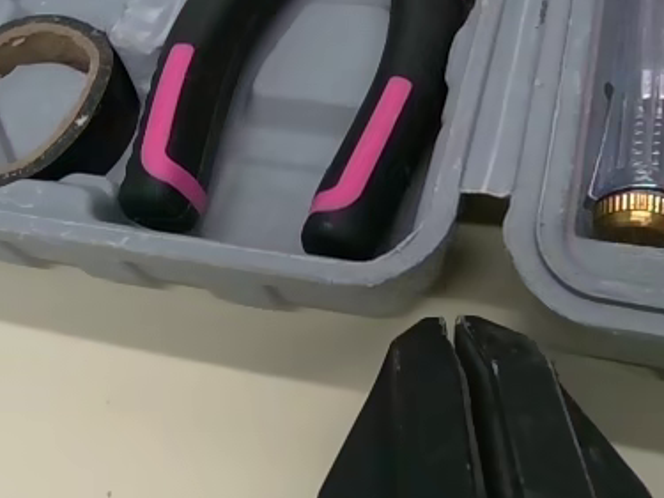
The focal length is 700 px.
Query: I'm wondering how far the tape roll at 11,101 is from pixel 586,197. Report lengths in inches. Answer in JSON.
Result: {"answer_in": 5}
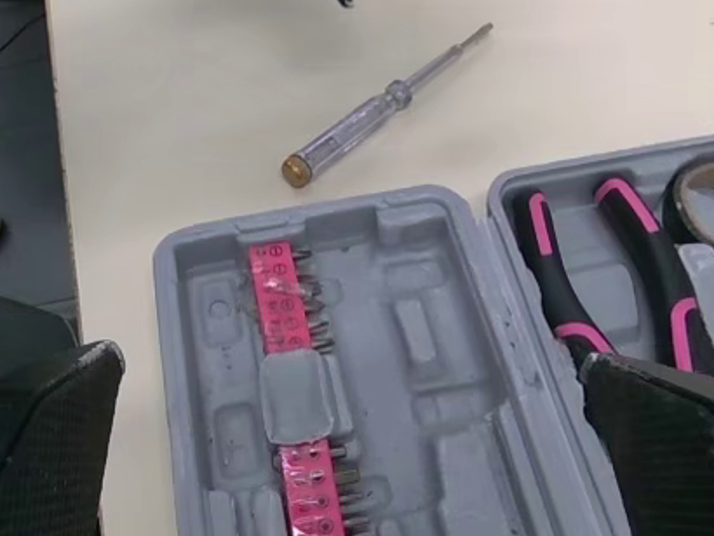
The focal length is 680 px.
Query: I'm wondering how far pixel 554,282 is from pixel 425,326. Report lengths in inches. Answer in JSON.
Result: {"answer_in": 2}
